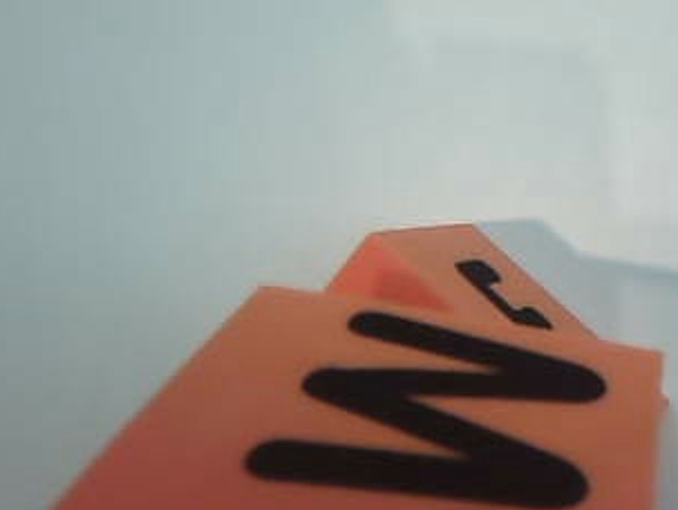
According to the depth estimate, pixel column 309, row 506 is 0.09 m from the camera.
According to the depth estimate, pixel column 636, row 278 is 0.18 m from the camera.
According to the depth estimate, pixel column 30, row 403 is 0.24 m from the camera.
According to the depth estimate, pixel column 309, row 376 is 0.11 m from the camera.
